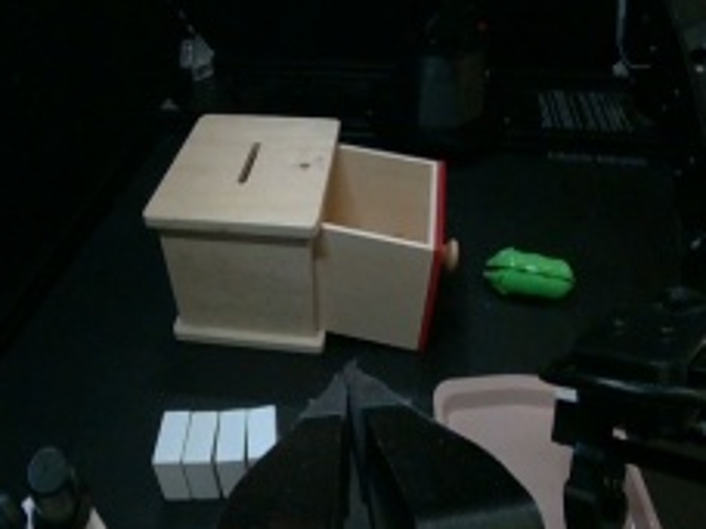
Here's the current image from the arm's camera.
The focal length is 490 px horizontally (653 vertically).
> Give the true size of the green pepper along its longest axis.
about 3.5 inches
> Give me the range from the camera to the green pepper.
about 20.4 inches
